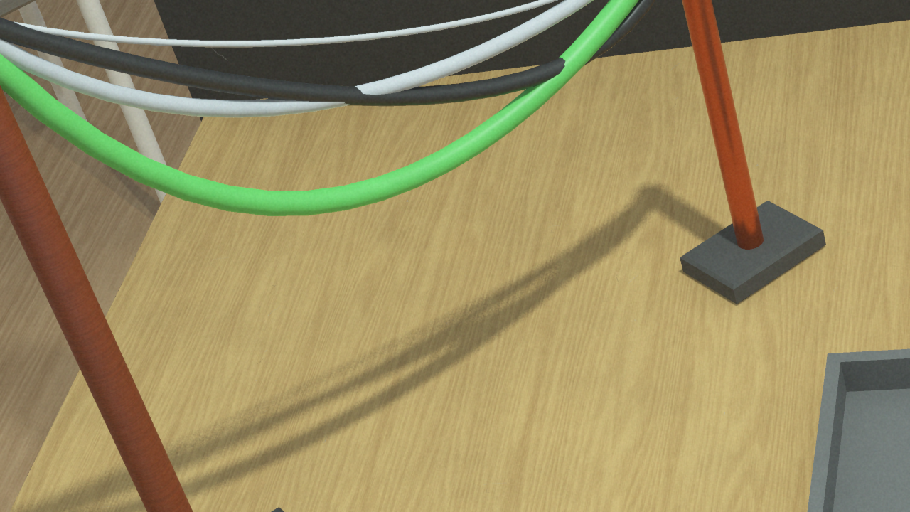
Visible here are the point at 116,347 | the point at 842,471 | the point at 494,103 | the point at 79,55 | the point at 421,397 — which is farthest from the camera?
the point at 494,103

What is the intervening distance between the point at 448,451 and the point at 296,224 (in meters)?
0.29

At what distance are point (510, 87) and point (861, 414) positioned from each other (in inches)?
10.23

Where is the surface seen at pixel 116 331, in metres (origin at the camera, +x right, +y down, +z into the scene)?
(-0.224, 0.050, 1.403)

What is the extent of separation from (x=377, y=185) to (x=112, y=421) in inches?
7.16

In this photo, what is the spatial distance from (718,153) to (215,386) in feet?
1.14

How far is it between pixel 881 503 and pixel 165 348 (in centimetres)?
50.0

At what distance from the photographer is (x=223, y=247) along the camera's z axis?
4.761ft

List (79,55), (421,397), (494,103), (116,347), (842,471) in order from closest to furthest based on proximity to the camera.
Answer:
(79,55) < (116,347) < (842,471) < (421,397) < (494,103)

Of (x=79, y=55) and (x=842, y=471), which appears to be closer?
(x=79, y=55)

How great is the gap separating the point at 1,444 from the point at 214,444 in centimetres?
152.9

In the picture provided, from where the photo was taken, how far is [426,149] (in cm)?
148.4

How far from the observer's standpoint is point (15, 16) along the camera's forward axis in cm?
375.1

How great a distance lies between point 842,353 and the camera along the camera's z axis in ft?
3.80

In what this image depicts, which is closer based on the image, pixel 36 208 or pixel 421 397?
pixel 36 208

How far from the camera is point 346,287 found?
1.38 metres

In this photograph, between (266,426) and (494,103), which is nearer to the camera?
(266,426)

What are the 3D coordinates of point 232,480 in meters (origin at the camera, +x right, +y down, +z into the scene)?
(-0.131, 0.132, 1.247)

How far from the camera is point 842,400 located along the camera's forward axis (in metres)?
1.15

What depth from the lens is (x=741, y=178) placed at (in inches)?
48.89

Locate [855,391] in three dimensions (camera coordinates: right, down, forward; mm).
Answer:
(220, 74, 1164)

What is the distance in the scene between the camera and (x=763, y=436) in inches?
45.62

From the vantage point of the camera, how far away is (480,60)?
1109 mm
